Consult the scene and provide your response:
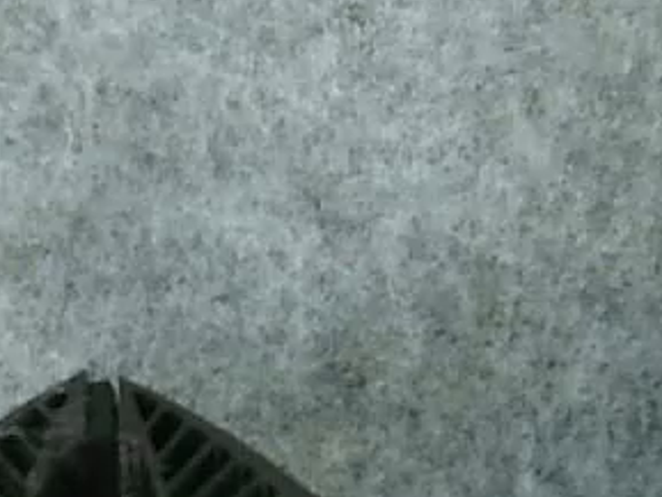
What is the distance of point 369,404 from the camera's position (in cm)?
14.5

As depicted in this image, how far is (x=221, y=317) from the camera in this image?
141mm

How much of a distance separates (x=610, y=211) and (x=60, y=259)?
0.077 metres

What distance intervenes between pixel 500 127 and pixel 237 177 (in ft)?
0.124

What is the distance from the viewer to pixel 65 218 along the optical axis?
136 millimetres

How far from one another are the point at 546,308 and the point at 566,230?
11 millimetres

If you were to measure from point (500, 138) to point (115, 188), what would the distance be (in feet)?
0.178

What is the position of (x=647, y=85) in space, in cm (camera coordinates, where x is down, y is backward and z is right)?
(-2.3, -15.6, 4.4)

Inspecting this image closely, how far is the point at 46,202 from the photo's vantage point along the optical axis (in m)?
0.136

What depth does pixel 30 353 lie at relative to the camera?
0.134m

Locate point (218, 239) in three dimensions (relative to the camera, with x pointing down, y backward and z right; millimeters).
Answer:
(-1, -141, -15)

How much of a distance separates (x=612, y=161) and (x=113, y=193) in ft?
0.231

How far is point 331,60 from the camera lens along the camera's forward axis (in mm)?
146

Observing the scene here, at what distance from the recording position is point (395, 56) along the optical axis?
0.148m

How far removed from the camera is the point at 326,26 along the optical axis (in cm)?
14.6

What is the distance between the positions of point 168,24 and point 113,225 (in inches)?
1.13

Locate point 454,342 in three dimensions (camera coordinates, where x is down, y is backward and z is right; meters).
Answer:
(0.013, -0.148, 0.017)

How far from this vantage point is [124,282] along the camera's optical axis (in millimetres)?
138
